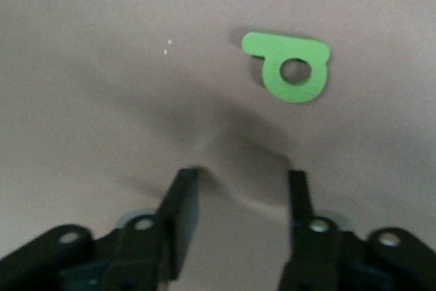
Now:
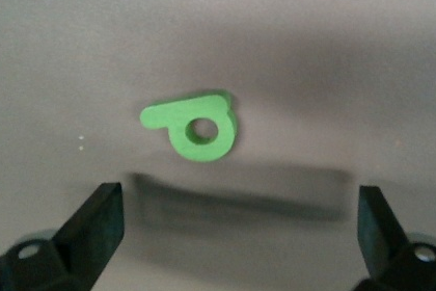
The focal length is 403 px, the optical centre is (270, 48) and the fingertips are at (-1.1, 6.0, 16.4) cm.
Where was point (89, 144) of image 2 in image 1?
[176, 51]
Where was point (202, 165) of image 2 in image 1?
[284, 105]
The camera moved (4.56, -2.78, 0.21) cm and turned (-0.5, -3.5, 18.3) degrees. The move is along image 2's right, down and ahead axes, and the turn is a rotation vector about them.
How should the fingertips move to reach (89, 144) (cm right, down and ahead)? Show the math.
Match in image 1: (176, 51)
Lens distortion: small
With the camera's turn undone = (176, 51) rotated by (0.5, 3.5, -18.3) degrees = (206, 73)
Parallax in x = 206 - 89 = 117 px
Pixels from centre = 206 - 270 = -64 px
Depth = (focal length · move right - pixels from centre · move ahead) / parallax = (403 · 4.56 - (-64) · 0.21) / 117 = (1837.68 - (-13.44)) / 117 = 1851.12 / 117 = 15.8 cm
Right of the camera = (x - centre x) · depth / focal length = (89 - 270) · 15.8 / 403 = -7.1 cm
Down from the camera = (y - centre y) · depth / focal length = (144 - 48) · 15.8 / 403 = 3.8 cm
Offset = (right, down, depth) - fingertips = (-7.1, 3.8, 15.8) - (-1.1, 6.0, 16.4) = (-6.0, -2.2, -0.6) cm
Between the fingers? no
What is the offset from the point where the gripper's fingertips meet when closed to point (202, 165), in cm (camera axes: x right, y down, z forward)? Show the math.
Match in image 1: (284, 105)
Lens distortion: small
With the camera's turn undone = (284, 105) rotated by (0.5, 3.5, -18.3) degrees = (325, 91)
Parallax in x = 325 - 202 = 123 px
Pixels from centre = 325 - 270 = 55 px
Depth = (focal length · move right - pixels from centre · move ahead) / parallax = (403 · 4.56 - 55 · 0.21) / 123 = (1837.68 - 11.55) / 123 = 1826.13 / 123 = 14.8 cm
Right of the camera = (x - centre x) · depth / focal length = (202 - 270) · 14.8 / 403 = -2.5 cm
Down from the camera = (y - centre y) · depth / focal length = (165 - 48) · 14.8 / 403 = 4.3 cm
Offset = (right, down, depth) - fingertips = (-2.5, 4.3, 14.8) - (-1.1, 6.0, 16.4) = (-1.4, -1.7, -1.6) cm
Between the fingers? maybe
